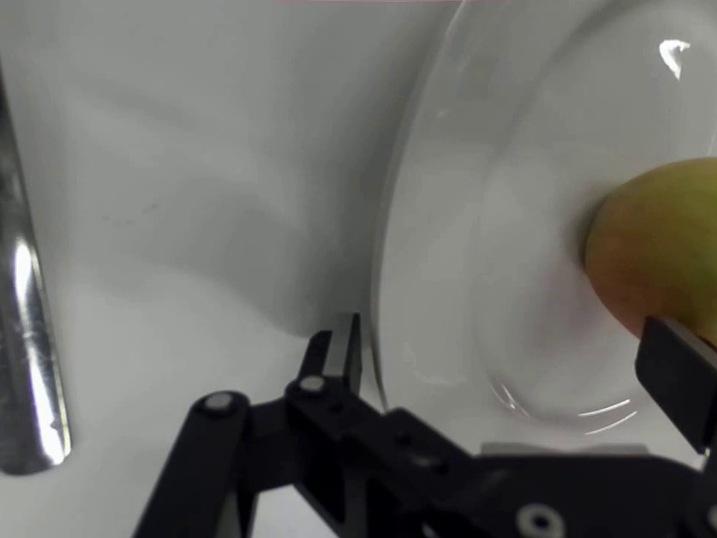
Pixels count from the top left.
Which sits further from the lens, the shiny metal handle at x=1, y=299 or the green apple at x=703, y=246? Use a full sentence.
Answer:
Given the green apple at x=703, y=246 and the shiny metal handle at x=1, y=299, the farther one from the lens is the green apple.
What's the z-distance of the white worktop at x=209, y=149 from the camera? Use a full sentence.
Answer:
The estimated depth of the white worktop at x=209, y=149 from the camera is 13.1cm.
What is the true 3D distance from point x=349, y=283 to the white worktop at x=209, y=149? Use a full sentence.
Answer:
The real-world distance between point x=349, y=283 and the white worktop at x=209, y=149 is approximately 5.6cm.
What's the range from the camera to the white plate at x=441, y=261? Use a full sentence.
Answer:
The distance between the lens and the white plate at x=441, y=261 is 16.5cm.
Estimate the camera's range to point x=349, y=283. Use a full sentence.
Answer:
The depth of point x=349, y=283 is 15.8cm.
How long would a straight line from the white plate at x=441, y=261 to the green apple at x=703, y=246 be? Use a full sentence.
Answer:
As the crow flies, the white plate at x=441, y=261 to the green apple at x=703, y=246 is 7.9cm.
